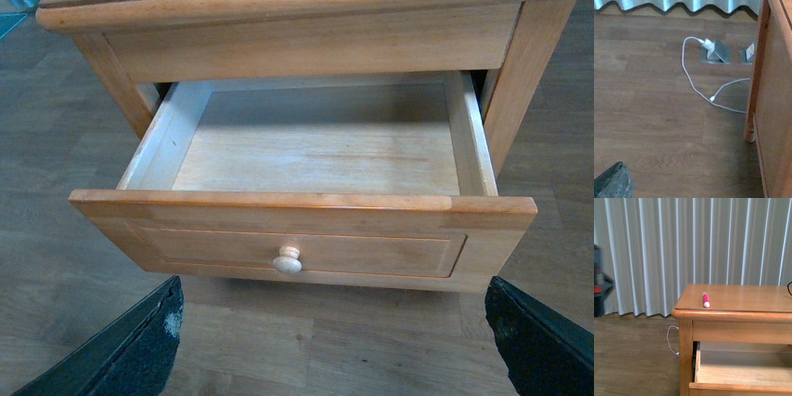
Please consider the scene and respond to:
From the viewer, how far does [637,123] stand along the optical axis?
1.037 m

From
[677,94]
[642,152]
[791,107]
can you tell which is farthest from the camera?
[677,94]

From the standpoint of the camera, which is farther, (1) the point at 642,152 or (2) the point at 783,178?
(1) the point at 642,152

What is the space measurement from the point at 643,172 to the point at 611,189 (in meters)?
0.822

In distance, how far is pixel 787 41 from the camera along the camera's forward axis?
382mm

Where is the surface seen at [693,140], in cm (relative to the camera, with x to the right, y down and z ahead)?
(0.1, 12.7, 97.4)

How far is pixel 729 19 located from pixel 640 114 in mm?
818

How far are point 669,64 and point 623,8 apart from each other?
0.512m

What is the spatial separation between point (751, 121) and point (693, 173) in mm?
220

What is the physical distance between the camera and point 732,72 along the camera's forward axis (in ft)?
4.130

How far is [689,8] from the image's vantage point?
1627 millimetres

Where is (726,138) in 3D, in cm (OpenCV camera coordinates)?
(10.4, 12.3, 97.4)

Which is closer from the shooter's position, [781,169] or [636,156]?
[781,169]

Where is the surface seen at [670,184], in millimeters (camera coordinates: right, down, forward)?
(-61, 227, 849)

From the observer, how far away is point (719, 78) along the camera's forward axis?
4.018 feet

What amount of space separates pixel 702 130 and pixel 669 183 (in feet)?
0.729

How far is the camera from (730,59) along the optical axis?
134.0 centimetres

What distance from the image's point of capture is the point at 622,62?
1324 millimetres

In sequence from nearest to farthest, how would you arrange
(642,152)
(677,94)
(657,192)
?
(657,192) → (642,152) → (677,94)

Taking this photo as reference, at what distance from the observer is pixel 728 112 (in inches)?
42.17

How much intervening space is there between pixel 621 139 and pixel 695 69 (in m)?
0.445

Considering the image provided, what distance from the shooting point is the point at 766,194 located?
65.4cm

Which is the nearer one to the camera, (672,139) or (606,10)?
(672,139)
